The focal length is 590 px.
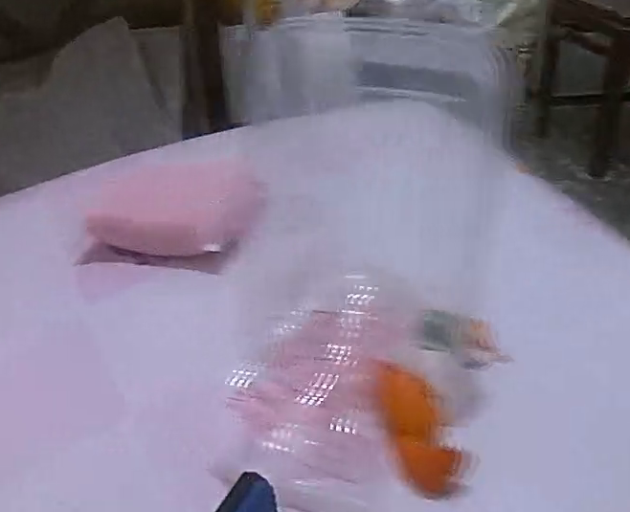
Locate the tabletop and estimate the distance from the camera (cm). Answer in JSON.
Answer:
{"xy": [20, 377], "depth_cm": 28.8}

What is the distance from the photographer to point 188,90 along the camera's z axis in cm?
139.9

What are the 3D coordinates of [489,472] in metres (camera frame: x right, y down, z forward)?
(0.067, 0.086, 0.214)

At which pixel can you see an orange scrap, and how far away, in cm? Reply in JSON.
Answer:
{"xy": [417, 439], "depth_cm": 21.5}

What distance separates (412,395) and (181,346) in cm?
12.9

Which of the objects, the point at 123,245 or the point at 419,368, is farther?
the point at 123,245

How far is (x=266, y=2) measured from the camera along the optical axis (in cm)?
155.0

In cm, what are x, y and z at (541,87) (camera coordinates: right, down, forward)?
(60.3, -48.5, 150.6)

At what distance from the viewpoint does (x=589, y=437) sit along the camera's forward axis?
8.68 inches

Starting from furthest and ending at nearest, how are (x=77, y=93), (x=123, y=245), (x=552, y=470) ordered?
1. (x=77, y=93)
2. (x=123, y=245)
3. (x=552, y=470)

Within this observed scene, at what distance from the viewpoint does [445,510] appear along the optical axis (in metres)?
0.202

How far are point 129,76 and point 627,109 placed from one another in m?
1.526

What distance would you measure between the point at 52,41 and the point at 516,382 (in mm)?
1483

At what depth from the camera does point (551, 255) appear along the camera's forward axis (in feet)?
1.092

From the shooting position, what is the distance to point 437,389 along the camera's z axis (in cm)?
25.4

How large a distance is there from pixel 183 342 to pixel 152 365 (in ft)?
0.068

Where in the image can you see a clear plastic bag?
(326, 377)

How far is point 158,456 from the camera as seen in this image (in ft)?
0.781

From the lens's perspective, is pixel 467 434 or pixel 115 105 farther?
pixel 115 105

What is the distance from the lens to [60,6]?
1.466 meters
